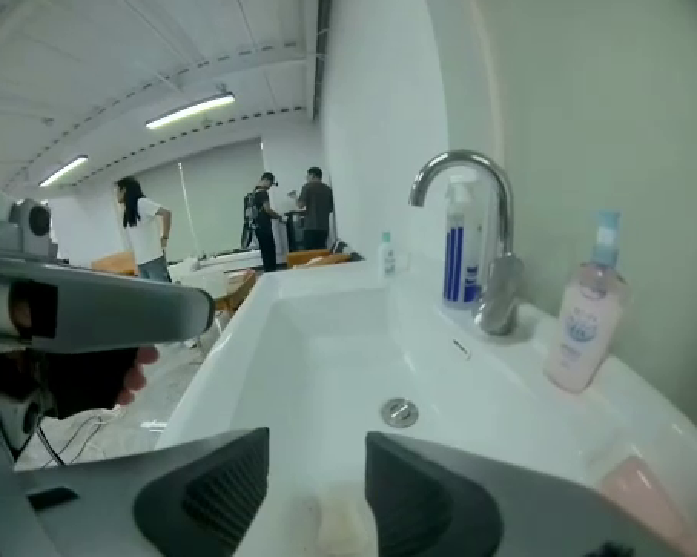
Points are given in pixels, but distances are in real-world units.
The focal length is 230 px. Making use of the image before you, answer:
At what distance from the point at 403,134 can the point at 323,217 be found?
2340mm

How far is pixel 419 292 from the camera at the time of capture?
527 mm

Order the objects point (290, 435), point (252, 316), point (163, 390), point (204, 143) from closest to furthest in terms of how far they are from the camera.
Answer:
point (290, 435), point (252, 316), point (163, 390), point (204, 143)

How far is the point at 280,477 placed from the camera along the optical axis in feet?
0.71

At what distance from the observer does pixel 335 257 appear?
5.793ft

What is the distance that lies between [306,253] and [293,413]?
251.2 cm

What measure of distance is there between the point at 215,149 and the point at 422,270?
477.6cm

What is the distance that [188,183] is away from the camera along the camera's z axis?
149.32 inches

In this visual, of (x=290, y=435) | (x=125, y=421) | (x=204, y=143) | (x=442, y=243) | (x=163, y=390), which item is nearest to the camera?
(x=290, y=435)

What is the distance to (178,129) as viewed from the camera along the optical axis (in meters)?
3.28

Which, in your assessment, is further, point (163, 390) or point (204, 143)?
point (204, 143)

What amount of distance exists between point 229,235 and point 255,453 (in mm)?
4709

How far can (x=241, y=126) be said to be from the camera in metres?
3.71

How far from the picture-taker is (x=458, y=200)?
381 mm

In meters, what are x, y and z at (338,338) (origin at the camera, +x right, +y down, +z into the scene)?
(-0.024, 0.154, 0.582)

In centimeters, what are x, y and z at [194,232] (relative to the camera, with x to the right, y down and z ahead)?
(-299.9, -100.9, 400.1)

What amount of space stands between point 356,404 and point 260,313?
0.27m

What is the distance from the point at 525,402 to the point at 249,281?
2.49 m

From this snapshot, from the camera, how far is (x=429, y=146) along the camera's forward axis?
0.60 meters

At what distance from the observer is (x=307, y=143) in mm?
3949

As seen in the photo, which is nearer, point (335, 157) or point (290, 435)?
point (290, 435)

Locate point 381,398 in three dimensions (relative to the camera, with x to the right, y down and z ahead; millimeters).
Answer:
(66, 221, 396)

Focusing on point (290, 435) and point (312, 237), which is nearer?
point (290, 435)
